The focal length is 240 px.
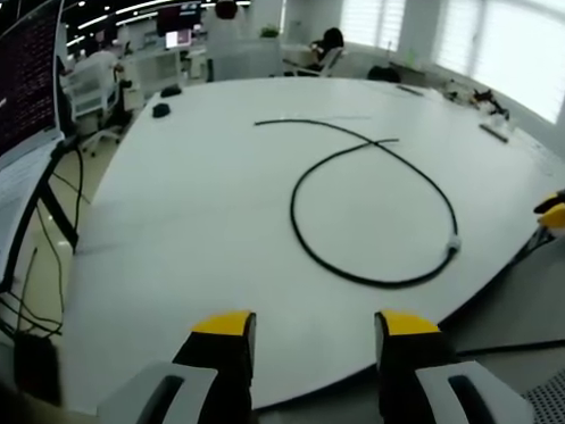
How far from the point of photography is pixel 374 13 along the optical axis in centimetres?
241.3

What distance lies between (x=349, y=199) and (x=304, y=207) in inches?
3.02

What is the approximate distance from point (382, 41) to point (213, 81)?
271.1 cm

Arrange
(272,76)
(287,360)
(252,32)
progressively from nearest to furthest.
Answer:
(287,360), (272,76), (252,32)

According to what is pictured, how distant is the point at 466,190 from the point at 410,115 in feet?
1.546

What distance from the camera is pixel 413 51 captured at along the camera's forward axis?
82.63 inches

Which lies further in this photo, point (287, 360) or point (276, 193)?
point (276, 193)

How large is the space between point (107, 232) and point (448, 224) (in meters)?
0.551

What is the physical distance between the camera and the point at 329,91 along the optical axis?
2.876 ft

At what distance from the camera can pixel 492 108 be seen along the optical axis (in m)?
1.021

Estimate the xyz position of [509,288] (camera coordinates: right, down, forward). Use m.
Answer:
(0.334, 0.121, 0.225)

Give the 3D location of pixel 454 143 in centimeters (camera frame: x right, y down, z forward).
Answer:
(52.5, -21.3, 58.4)

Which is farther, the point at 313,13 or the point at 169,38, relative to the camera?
the point at 313,13

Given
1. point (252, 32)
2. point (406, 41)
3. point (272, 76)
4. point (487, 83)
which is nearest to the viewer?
point (272, 76)

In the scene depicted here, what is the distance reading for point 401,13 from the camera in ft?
6.625

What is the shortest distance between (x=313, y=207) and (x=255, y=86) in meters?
0.760

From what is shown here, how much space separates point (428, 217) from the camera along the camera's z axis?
340mm

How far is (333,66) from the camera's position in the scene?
210.3cm

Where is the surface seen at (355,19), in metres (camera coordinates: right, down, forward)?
(1.039, -3.063, 2.791)

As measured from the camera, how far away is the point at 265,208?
1.154 ft

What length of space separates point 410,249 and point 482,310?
0.140 m

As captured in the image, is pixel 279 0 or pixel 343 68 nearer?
pixel 343 68

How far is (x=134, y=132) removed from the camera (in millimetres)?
580
